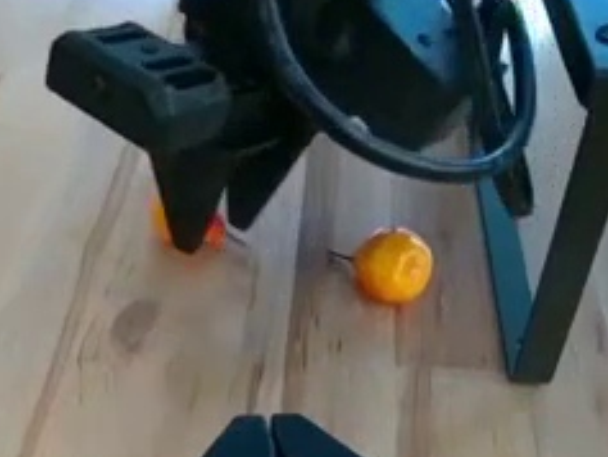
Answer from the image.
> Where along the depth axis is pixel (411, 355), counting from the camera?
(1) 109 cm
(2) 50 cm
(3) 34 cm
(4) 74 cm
3
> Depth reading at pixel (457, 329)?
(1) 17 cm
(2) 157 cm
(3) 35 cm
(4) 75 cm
3
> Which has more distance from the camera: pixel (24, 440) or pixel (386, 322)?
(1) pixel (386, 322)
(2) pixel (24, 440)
1
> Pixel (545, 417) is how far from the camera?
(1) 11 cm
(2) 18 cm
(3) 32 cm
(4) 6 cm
3
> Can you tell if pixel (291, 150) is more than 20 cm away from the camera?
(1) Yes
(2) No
1
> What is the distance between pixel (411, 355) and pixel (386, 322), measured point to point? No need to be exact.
2 cm
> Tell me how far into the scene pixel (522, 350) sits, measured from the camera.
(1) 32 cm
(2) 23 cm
1
